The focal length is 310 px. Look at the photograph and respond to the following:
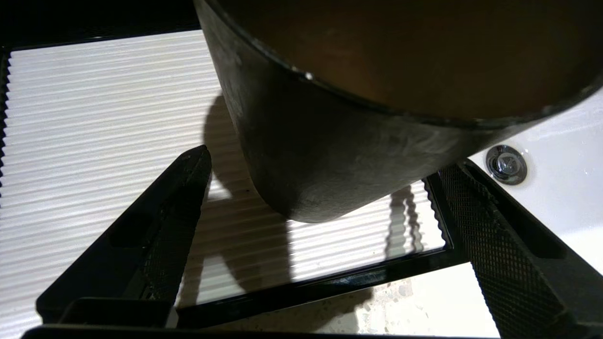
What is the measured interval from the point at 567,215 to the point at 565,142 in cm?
10.2

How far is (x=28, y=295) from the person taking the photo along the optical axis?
126mm

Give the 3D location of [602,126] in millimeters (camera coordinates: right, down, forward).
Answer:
(406, -58, 421)

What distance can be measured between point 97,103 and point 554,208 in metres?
0.485

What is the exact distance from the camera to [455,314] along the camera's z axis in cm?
19.2

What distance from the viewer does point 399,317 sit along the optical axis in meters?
0.198

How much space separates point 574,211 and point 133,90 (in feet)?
1.606

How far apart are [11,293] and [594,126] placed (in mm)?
602

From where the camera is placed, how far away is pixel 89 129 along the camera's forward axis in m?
0.170

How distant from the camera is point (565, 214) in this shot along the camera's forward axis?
0.382 metres

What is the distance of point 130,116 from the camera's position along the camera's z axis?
0.174 m

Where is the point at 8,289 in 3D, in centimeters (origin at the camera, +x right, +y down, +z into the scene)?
(-12.0, 4.9, 12.6)

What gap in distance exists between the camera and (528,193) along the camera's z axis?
0.387 meters

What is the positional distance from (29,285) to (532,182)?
1.591 ft

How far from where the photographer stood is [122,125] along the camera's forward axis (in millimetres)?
172

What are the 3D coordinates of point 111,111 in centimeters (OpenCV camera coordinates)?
(-10.7, -3.2, 17.4)

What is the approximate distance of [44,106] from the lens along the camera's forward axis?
173 millimetres
